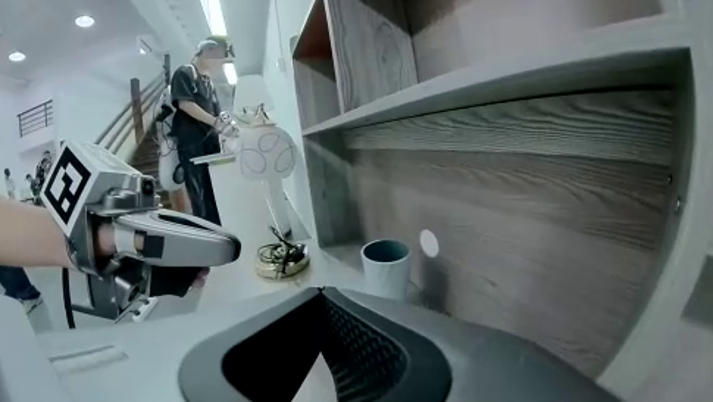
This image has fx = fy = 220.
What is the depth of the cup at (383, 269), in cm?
34.0
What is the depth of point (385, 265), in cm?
31.6
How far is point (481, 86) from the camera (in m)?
0.11
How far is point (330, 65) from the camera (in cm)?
56.1
